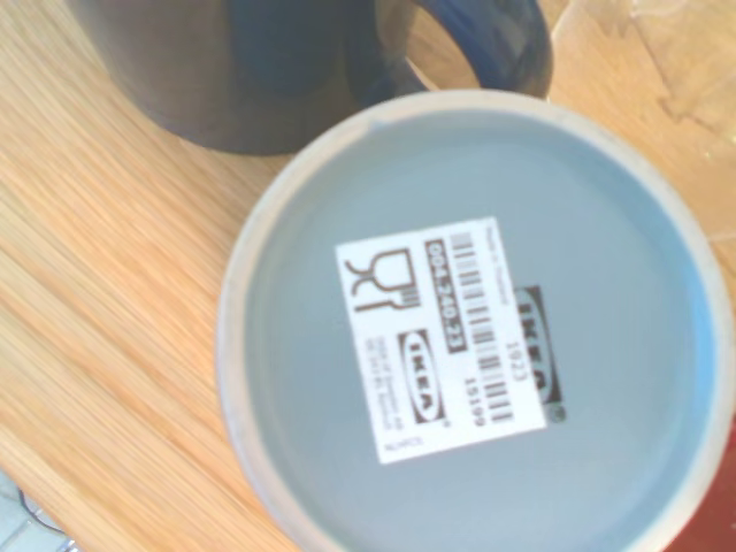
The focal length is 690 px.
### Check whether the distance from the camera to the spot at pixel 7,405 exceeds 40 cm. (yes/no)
No.

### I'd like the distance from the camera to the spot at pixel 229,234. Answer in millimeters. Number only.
191

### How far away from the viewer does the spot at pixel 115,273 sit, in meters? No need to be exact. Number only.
0.19

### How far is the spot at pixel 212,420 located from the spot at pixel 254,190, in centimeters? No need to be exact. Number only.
6

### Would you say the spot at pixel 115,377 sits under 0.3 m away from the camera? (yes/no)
Yes.

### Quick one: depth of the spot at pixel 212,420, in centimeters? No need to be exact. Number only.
18

